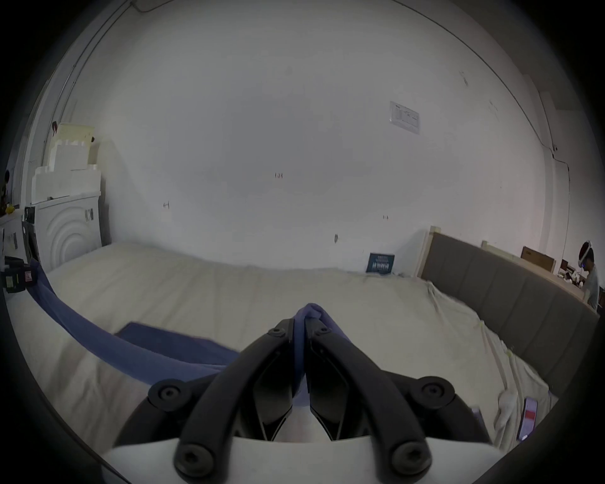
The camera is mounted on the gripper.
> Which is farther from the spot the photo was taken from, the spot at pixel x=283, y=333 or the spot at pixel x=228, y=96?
It would be the spot at pixel x=228, y=96.
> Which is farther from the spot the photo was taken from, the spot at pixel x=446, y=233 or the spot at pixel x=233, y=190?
It would be the spot at pixel x=446, y=233.
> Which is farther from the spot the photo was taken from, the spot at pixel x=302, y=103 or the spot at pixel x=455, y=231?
It would be the spot at pixel x=455, y=231.
